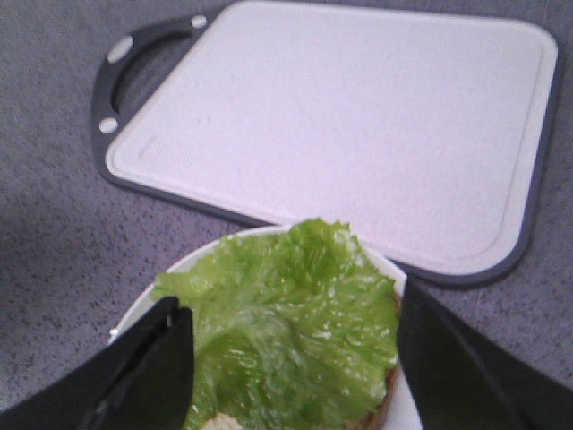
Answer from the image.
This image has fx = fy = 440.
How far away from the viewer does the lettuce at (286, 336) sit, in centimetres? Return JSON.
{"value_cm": 20.0}
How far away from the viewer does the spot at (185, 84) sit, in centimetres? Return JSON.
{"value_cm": 39.8}
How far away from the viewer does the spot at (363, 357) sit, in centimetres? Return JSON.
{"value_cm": 19.3}
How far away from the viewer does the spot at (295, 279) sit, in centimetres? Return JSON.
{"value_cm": 22.1}
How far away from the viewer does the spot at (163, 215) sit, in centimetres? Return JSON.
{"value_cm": 31.8}
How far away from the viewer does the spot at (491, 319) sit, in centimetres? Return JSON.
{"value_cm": 23.4}
